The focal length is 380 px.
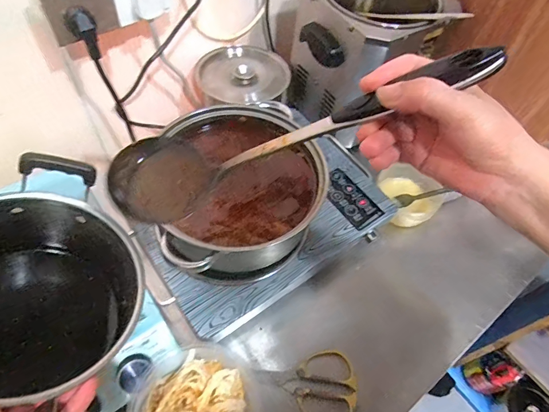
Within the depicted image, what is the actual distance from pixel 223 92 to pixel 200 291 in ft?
1.241

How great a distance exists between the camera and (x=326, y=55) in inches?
25.63

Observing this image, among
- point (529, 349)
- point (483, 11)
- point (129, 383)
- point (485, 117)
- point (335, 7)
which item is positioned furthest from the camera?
point (529, 349)

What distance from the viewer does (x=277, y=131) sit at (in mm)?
555

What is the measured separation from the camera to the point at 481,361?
113.7 cm

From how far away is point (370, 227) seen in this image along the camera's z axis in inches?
23.63

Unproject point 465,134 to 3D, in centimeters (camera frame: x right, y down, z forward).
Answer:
(12.6, -4.7, 25.4)

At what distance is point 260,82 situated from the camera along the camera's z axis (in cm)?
73.5

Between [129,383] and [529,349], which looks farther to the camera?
[529,349]

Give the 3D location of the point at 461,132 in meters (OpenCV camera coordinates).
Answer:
(0.124, -0.049, 0.254)

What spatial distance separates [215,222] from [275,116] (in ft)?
0.609

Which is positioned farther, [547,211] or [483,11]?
[483,11]

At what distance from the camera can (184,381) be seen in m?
0.454

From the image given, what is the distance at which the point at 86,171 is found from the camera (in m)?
0.385

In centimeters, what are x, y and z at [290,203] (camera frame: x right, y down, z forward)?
(2.1, -0.3, 49.6)

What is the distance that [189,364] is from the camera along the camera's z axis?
1.527 feet

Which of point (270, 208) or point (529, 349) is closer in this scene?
point (270, 208)

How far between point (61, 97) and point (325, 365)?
0.570 m

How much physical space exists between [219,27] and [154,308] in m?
0.569

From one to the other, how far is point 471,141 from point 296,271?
1.130ft

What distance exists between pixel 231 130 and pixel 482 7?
515 mm

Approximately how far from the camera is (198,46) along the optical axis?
2.484ft

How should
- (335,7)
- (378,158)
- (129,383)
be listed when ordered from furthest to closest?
(335,7) > (129,383) > (378,158)
